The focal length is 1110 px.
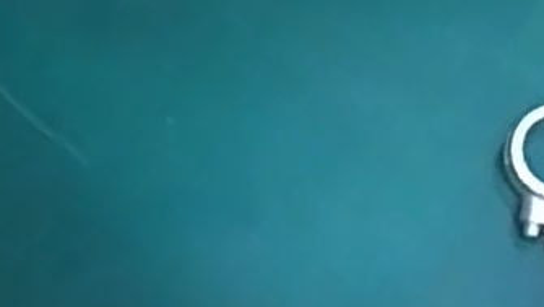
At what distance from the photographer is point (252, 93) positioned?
29.8cm

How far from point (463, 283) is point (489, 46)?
6.5cm

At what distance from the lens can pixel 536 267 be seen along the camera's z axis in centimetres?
27.3

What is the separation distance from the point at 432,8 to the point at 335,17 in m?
0.027

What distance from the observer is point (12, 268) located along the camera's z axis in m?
0.286

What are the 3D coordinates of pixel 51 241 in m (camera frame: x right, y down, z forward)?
(-0.056, 0.023, 0.288)

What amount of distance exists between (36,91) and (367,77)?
8.9cm

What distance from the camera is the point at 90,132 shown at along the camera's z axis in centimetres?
29.6

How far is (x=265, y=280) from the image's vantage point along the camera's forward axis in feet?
0.924

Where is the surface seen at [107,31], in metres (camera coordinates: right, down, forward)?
(-0.045, -0.033, 0.307)

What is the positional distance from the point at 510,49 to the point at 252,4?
7.2 centimetres

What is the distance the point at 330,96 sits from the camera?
0.296 metres

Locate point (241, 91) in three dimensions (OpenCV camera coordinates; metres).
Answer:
(-0.008, -0.017, 0.298)

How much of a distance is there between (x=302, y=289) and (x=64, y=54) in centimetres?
9.2

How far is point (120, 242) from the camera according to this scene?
28.7 centimetres

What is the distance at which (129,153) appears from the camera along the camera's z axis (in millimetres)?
293

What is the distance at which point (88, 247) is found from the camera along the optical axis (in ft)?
0.942
